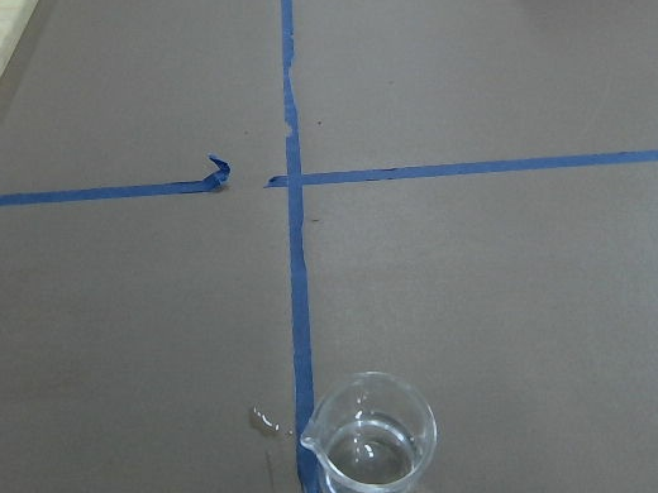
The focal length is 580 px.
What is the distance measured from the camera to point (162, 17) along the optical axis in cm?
53.4

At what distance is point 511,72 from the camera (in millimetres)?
474

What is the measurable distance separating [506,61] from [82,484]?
428mm

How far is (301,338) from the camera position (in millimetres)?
327

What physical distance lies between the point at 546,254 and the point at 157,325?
237mm

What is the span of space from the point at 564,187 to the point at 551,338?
12.0cm

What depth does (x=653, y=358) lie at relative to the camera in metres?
0.32

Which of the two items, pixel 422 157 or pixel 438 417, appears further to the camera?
pixel 422 157

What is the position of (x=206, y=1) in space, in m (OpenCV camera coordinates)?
(-0.113, -0.228, 0.548)

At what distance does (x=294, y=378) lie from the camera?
31.2 centimetres

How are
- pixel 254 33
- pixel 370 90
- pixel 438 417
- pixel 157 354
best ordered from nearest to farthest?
pixel 438 417 → pixel 157 354 → pixel 370 90 → pixel 254 33

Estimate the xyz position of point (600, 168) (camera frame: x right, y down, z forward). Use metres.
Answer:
(0.187, -0.054, 0.405)

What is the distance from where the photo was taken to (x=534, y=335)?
326 millimetres

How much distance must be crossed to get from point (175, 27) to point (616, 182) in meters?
0.39

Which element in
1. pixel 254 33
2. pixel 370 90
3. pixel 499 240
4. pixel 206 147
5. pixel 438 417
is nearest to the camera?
pixel 438 417

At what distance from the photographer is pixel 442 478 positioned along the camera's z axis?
27.8cm

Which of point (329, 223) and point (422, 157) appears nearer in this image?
point (329, 223)

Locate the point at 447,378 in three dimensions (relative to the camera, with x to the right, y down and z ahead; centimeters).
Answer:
(6.3, 7.0, 31.1)

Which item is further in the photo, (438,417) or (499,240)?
(499,240)

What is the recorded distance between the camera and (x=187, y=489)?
0.28 m

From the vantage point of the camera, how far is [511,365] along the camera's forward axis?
31.4 cm

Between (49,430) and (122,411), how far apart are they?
3.6 cm

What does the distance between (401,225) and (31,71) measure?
13.35 inches
